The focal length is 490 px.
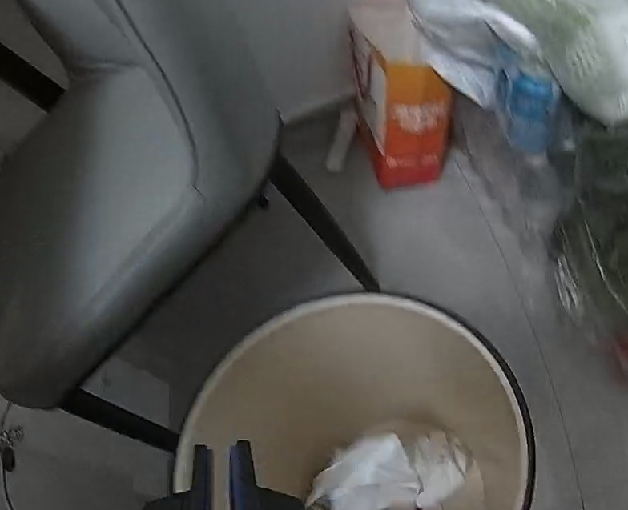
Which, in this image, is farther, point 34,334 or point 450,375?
point 34,334

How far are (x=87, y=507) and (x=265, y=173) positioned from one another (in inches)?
28.94

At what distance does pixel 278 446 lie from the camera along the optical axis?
16.55 inches

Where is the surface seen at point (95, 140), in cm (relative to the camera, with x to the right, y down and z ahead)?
(-25.3, -14.4, 53.7)

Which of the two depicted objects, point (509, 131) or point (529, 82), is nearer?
point (529, 82)

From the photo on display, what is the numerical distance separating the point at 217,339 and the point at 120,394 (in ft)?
0.74

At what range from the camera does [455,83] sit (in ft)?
2.12

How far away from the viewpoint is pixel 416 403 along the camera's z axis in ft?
1.45

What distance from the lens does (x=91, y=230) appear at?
0.45 meters

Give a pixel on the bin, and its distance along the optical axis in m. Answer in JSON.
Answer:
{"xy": [516, 412], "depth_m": 0.262}

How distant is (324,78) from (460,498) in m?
0.75

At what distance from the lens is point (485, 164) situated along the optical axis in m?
0.77

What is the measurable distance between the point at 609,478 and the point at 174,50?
2.330ft

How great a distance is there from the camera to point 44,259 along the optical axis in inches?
18.16

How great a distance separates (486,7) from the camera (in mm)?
480

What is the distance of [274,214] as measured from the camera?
3.148 feet

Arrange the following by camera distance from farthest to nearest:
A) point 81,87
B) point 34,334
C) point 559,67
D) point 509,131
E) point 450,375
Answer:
point 81,87
point 509,131
point 559,67
point 34,334
point 450,375

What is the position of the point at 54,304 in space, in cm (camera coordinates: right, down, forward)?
(-24.4, 4.3, 42.0)
